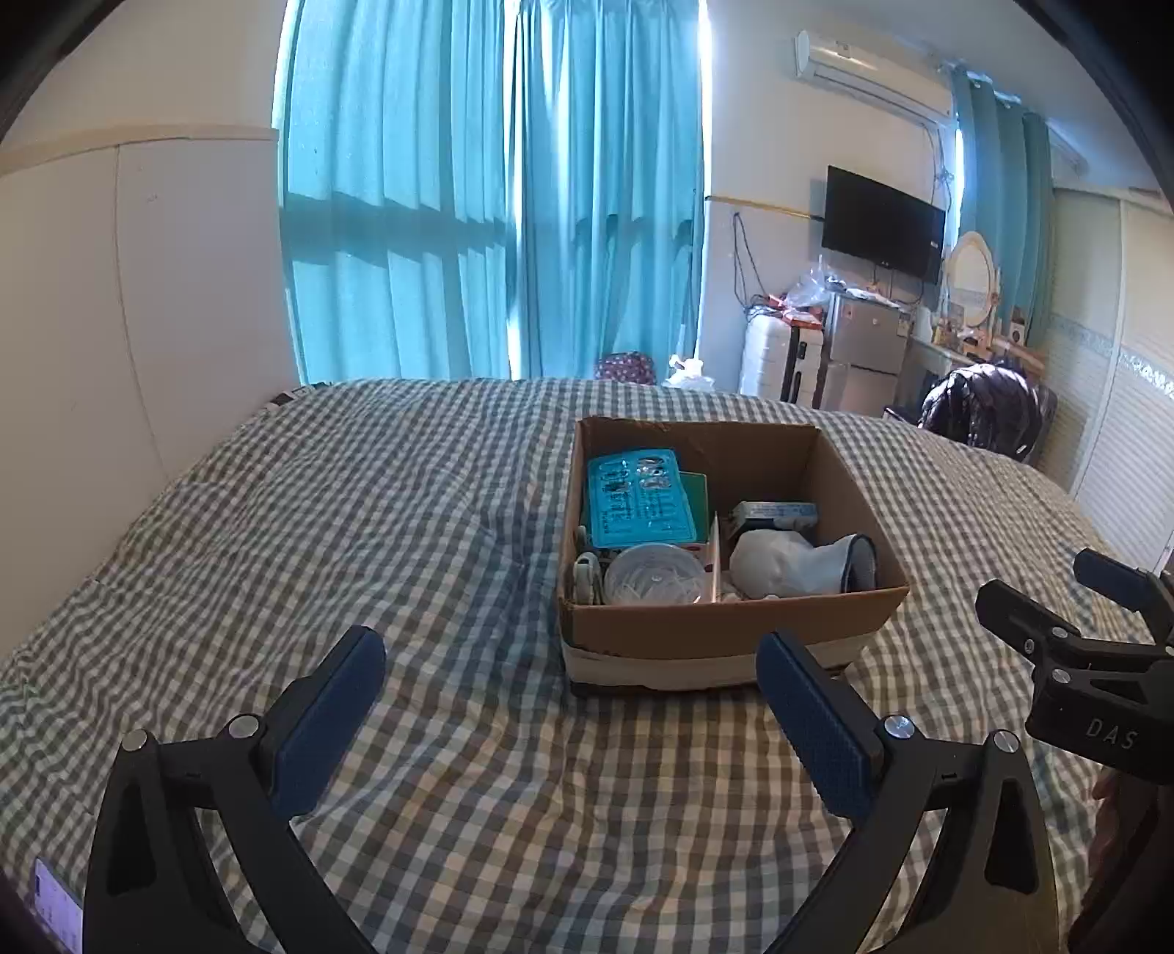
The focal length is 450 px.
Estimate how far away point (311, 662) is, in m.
0.271
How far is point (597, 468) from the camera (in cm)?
34.8
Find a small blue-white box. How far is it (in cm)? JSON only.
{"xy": [775, 512], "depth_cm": 34.8}
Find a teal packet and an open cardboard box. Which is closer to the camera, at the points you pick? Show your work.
Teal packet: pixel (637, 500), depth ≈ 31.2 cm
Open cardboard box: pixel (727, 635), depth ≈ 22.9 cm
Comparison: 22.9 < 31.2
Closer to the camera: open cardboard box
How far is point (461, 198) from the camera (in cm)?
126.2
